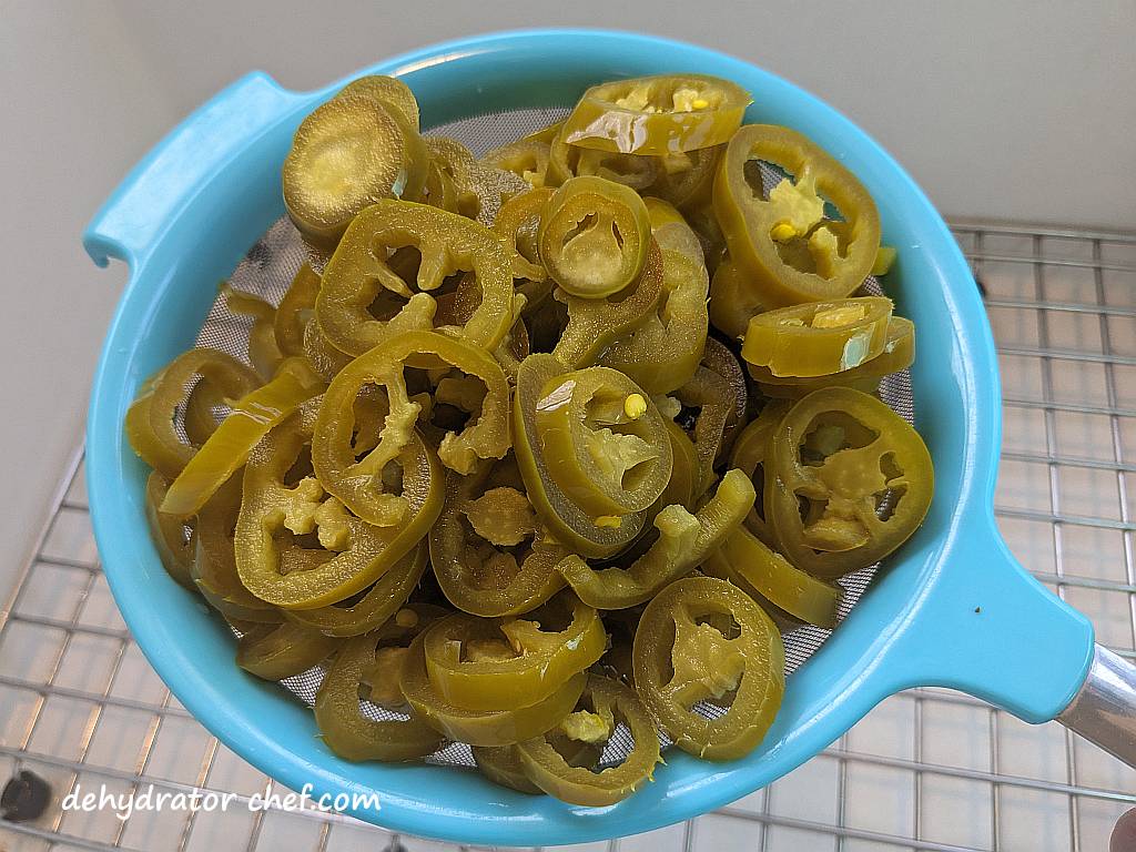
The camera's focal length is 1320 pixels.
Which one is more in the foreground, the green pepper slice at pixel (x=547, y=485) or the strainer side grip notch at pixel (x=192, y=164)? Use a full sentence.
For the green pepper slice at pixel (x=547, y=485) versus the strainer side grip notch at pixel (x=192, y=164), closer to the camera is the green pepper slice.
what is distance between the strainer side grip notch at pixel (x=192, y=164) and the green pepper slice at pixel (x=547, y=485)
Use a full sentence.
The strainer side grip notch at pixel (x=192, y=164) and the green pepper slice at pixel (x=547, y=485) are 9.8 cm apart.
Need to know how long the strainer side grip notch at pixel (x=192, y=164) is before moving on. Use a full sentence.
A ruler laid along the strainer side grip notch at pixel (x=192, y=164) would read about 5.3 cm.
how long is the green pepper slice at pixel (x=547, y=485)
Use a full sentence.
Taking its longest dimension, the green pepper slice at pixel (x=547, y=485) measures about 3.0 cm.
